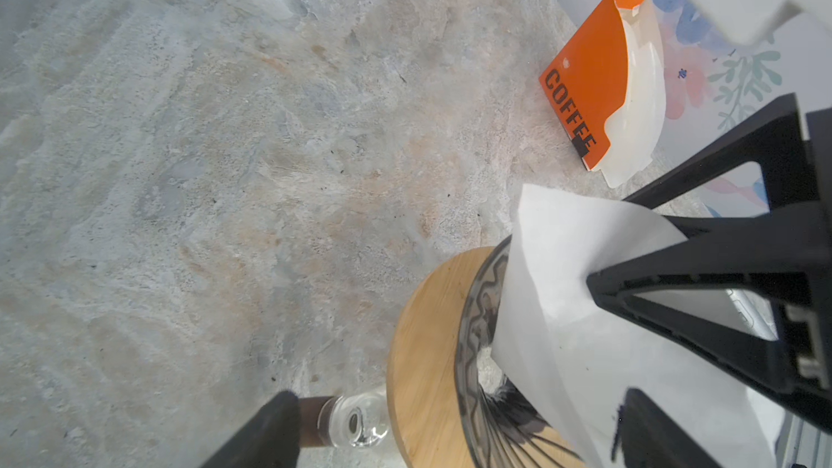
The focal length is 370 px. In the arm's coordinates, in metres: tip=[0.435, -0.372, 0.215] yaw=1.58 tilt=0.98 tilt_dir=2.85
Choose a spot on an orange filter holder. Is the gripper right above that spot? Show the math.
Orange filter holder: at (588, 84)
Where the gripper would land: (373, 400)
Error right in the image ≈ 0.215 m
Error up in the image ≈ 0.280 m
Image right, in the arm's axes = (cos(yaw), sin(yaw)) = (cos(1.58), sin(1.58)) = (-0.009, 1.000)
Image up, in the arm's axes = (-sin(yaw), cos(yaw)) = (-1.000, -0.009)
Move = error right × image right + error up × image up = 0.215 × (-0.009, 1.000) + 0.280 × (-1.000, -0.009) = (-0.282, 0.212) m
New position = tip + move = (0.435, -0.372) + (-0.282, 0.212) = (0.153, -0.160) m
Distance to move = √((-0.282)² + 0.212²) = 0.353 m
Lined up (within 0.02 m)? 0.353 ≥ 0.02, so no
